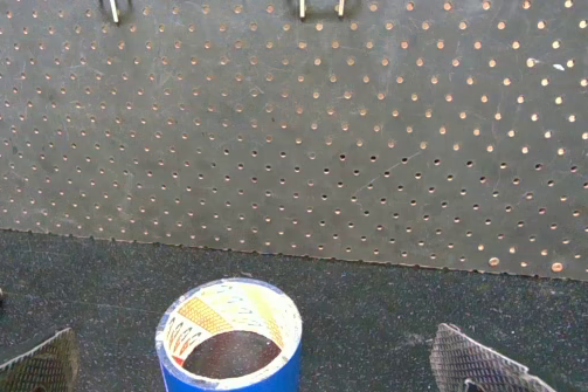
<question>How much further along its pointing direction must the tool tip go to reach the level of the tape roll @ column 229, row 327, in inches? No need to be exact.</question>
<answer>5 inches</answer>
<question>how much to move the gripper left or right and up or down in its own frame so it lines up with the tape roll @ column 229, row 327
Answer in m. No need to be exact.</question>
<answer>0.02 metres to the left; 0.14 metres down</answer>
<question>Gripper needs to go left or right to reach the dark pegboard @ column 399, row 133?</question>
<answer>right</answer>
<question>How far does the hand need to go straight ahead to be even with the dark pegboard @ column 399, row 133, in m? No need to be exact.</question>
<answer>0.23 metres</answer>
